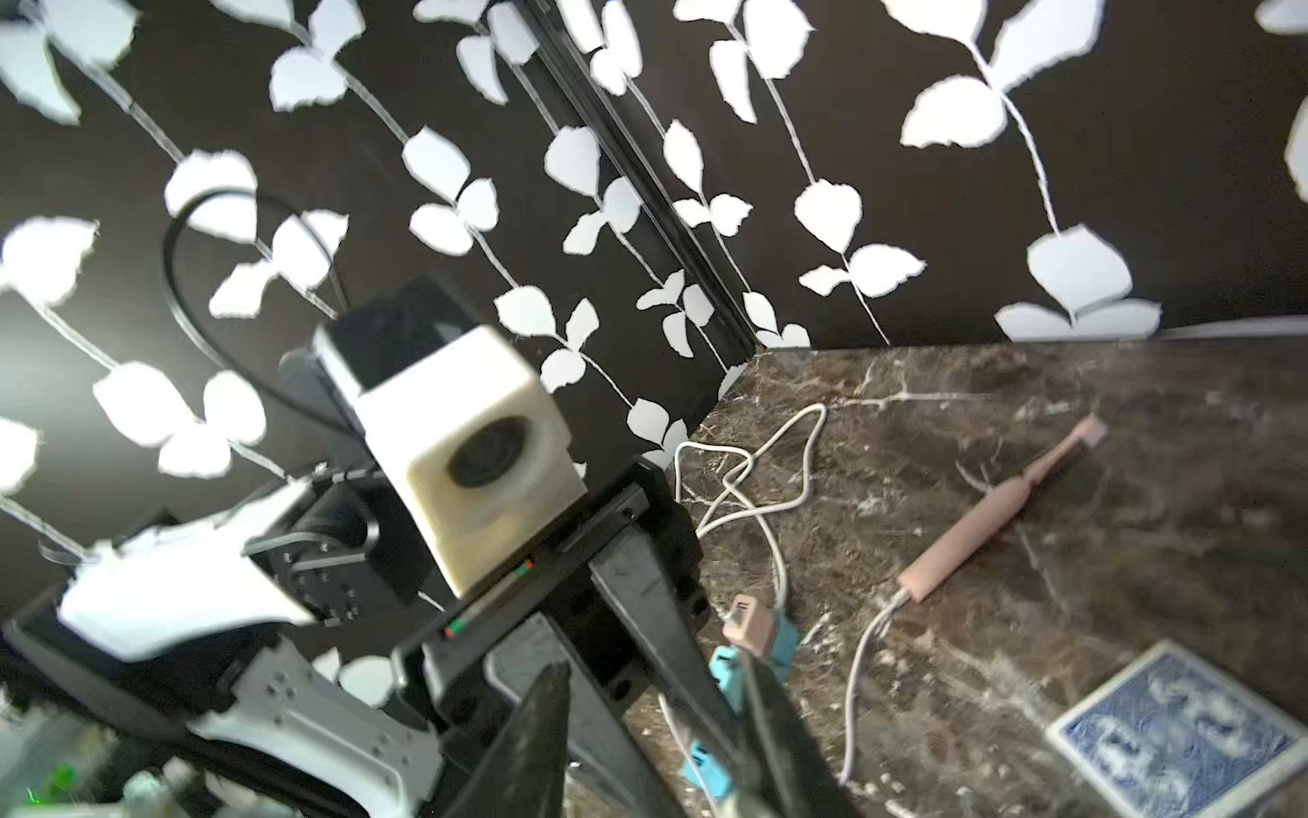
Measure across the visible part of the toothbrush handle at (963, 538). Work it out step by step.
Actual span ≈ 13.7 cm
Edges: (908, 590), (1026, 480)
Span in pixels = √((1026 − 908)² + (590 − 480)²) = 161 px
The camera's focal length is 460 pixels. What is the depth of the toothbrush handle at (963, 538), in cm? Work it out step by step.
Depth = focal length × actual span ÷ span in pixels = 460 × 13.7 ÷ 161 = 39.1 cm
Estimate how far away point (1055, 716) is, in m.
0.305
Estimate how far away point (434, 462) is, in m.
0.091
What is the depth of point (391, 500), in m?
0.216
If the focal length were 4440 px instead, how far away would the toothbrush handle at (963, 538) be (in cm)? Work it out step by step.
Depth = focal length × actual span ÷ span in pixels = 4440 × 13.7 ÷ 161 = 377.8 cm
